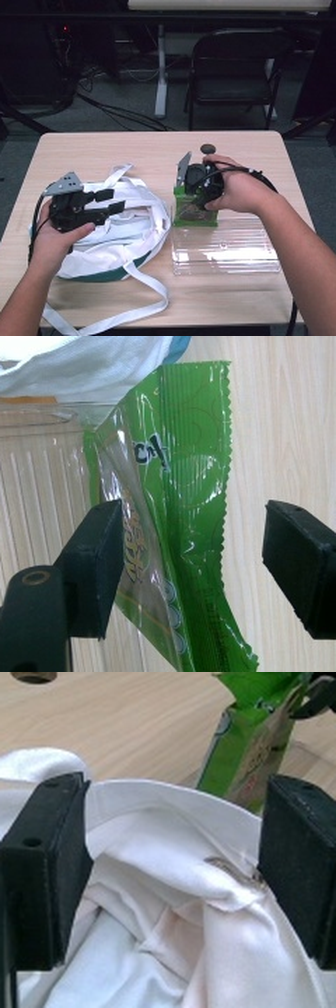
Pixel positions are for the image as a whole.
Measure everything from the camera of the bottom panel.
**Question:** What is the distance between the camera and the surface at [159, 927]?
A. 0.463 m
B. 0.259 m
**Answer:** B

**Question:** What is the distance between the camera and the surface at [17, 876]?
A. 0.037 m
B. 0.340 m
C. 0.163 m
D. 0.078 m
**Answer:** D

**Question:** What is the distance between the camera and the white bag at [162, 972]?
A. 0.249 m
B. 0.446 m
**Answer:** A

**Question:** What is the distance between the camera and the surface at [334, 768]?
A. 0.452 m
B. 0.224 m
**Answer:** A

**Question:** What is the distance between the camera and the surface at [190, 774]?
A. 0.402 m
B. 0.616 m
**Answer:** A

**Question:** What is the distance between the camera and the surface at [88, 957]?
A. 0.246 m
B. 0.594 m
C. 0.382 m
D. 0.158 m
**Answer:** A

